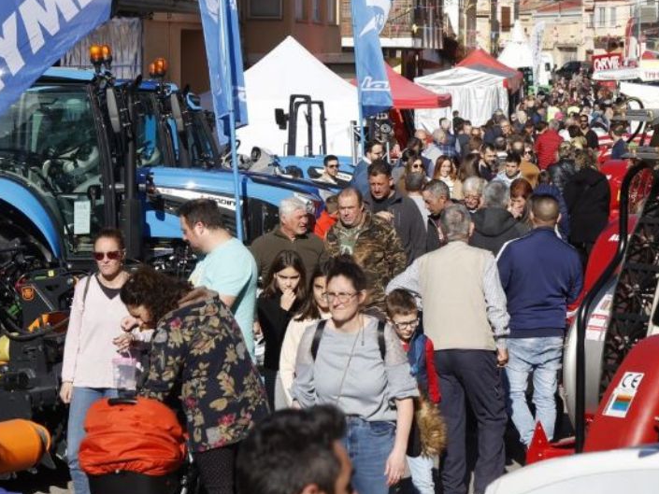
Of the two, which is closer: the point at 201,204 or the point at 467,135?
the point at 201,204

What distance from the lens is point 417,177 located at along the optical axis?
14.3m

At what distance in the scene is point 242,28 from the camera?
1430 inches

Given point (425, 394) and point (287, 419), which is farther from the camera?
point (425, 394)

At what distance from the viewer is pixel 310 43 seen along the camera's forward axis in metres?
40.3

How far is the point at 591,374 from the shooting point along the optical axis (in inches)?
329

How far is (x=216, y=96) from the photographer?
1221 centimetres

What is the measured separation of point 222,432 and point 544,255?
3389mm

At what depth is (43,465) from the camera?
971cm

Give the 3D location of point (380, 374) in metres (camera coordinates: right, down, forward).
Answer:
(0.22, 0.54, 6.72)

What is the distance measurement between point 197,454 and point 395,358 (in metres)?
1.01

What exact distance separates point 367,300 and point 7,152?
20.3 ft

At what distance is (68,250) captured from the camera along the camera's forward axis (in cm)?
1277

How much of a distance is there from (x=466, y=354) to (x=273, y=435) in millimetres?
5851

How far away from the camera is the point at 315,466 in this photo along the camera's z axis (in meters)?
3.15

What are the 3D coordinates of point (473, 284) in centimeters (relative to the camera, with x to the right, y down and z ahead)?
(82, 21, 899)

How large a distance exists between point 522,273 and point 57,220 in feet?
14.7

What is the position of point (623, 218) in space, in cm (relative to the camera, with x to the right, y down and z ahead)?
(141, -13, 749)

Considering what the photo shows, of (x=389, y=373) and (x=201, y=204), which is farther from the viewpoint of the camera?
(x=201, y=204)

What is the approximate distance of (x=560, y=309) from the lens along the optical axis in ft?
31.9

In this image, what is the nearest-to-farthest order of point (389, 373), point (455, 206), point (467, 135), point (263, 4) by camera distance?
point (389, 373) → point (455, 206) → point (467, 135) → point (263, 4)

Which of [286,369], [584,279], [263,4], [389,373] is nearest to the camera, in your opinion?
[389,373]

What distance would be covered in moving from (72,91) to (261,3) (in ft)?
80.9
